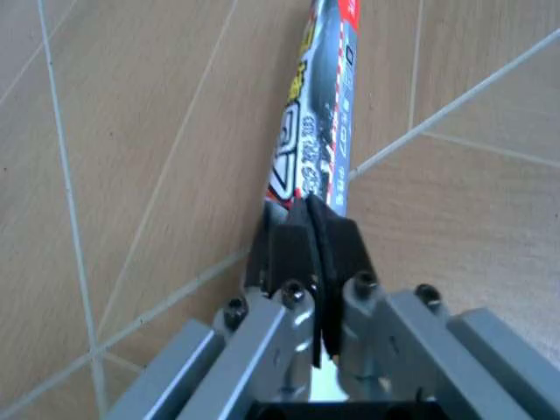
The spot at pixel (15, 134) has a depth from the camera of 20 cm.
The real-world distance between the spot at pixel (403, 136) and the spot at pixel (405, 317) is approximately 13 cm.
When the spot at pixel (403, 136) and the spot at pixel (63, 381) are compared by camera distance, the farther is the spot at pixel (403, 136).
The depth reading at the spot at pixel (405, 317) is 7 cm.
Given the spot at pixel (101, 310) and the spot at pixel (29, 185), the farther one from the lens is the spot at pixel (29, 185).
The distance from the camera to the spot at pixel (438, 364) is 6 cm.
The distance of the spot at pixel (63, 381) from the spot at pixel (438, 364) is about 17 cm.
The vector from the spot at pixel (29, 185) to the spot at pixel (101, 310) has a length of 9 cm.
